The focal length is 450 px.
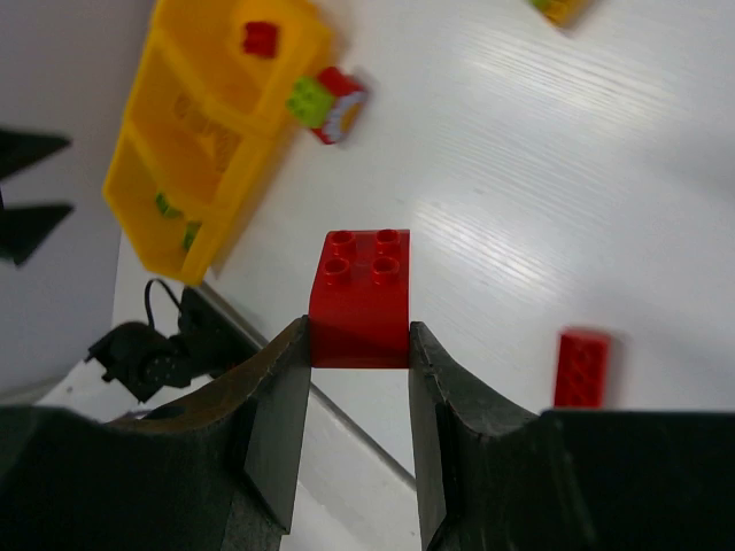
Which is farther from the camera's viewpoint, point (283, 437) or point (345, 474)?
point (345, 474)

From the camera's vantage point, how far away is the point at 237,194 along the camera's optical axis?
1.651 feet

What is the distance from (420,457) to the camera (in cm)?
10.1

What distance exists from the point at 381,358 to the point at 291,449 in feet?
0.136

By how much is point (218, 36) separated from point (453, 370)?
1.792ft

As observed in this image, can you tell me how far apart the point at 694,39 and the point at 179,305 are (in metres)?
0.652

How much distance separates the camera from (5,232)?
394mm

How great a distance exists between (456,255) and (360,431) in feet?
0.762

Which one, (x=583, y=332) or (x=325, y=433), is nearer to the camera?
(x=583, y=332)

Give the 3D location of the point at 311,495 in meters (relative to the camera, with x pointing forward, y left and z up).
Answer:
(0.567, 0.082, -0.281)

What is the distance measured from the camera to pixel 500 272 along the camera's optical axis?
362mm

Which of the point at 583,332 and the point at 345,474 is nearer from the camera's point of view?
the point at 583,332

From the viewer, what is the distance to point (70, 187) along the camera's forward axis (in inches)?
25.62

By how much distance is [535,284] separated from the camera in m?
0.346

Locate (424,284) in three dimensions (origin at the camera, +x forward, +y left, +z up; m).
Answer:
(0.408, -0.043, -0.010)

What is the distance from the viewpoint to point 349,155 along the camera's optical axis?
43.6cm

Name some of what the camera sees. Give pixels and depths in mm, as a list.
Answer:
- red brick [360,299]: 142 mm

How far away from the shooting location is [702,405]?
11.50 inches
